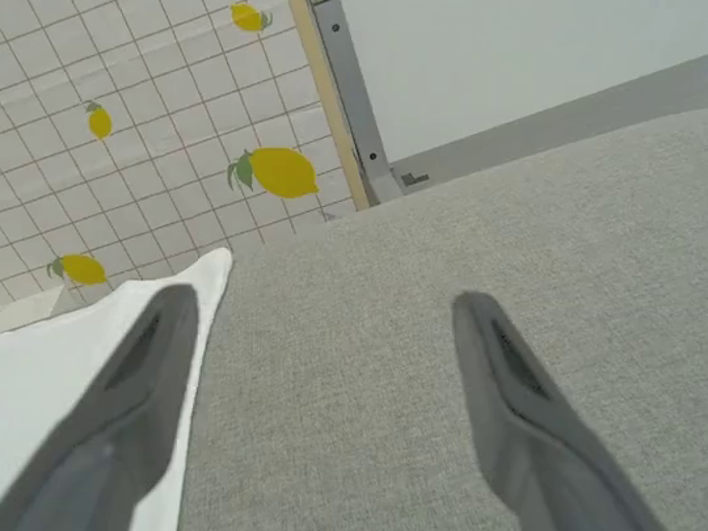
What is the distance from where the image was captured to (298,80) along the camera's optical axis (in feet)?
2.75

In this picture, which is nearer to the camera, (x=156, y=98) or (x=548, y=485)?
(x=548, y=485)

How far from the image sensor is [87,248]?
0.93 metres

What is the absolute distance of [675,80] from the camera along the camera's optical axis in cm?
116.2

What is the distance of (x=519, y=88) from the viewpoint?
1.08m

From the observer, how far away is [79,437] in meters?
0.08

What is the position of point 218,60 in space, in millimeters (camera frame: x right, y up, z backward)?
(-173, 262, -812)

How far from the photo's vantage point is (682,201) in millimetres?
323

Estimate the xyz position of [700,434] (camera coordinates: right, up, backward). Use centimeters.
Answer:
(10.9, -5.3, -21.2)

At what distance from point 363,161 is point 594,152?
2.210 feet

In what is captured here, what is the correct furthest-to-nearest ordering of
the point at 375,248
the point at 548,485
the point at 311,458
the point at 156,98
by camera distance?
the point at 156,98 > the point at 375,248 > the point at 311,458 > the point at 548,485

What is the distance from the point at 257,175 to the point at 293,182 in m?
0.05

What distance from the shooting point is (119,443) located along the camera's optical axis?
78 millimetres

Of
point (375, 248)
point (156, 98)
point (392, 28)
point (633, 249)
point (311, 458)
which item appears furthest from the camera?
point (392, 28)

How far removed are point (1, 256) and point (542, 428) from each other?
998 mm

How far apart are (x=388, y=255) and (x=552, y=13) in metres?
0.82

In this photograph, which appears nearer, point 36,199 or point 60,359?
point 60,359

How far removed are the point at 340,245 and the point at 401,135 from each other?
748 mm

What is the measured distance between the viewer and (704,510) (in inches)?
7.51

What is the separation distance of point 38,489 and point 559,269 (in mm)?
265

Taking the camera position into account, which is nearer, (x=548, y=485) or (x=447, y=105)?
(x=548, y=485)

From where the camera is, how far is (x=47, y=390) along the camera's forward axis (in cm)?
33.7

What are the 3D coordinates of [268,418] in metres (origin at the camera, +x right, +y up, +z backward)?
(-0.035, -0.064, -0.268)
